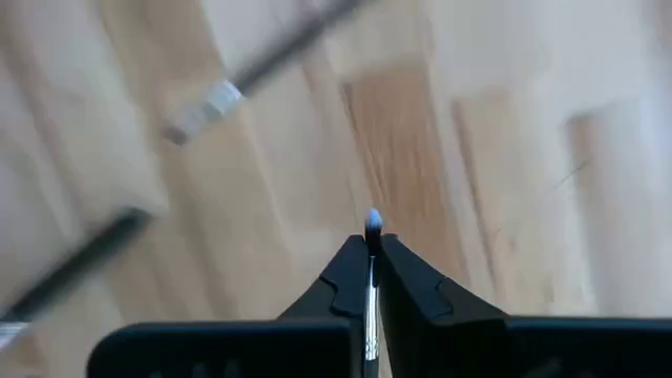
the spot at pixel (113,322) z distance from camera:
160 mm
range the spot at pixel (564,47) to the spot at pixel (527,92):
24 mm
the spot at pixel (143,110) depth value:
144 mm
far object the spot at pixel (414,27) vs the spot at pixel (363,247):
the spot at pixel (414,27)
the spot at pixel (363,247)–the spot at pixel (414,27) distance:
100 mm
